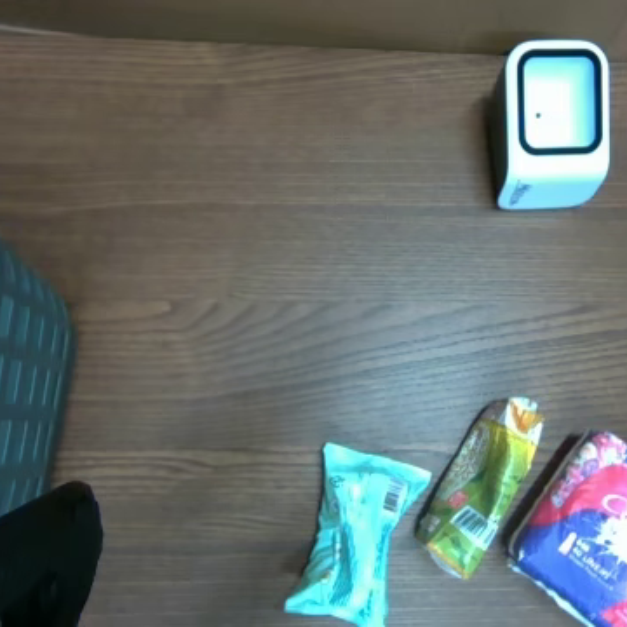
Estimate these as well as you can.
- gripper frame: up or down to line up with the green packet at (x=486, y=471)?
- Down
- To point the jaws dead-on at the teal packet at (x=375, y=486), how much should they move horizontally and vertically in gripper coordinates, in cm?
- Left by 1.1 cm, down by 23.5 cm
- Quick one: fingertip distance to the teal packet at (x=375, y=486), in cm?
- Approximately 35.0 cm
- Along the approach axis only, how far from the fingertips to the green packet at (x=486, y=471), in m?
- Approximately 0.258 m
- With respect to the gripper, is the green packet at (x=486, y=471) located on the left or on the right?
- Right
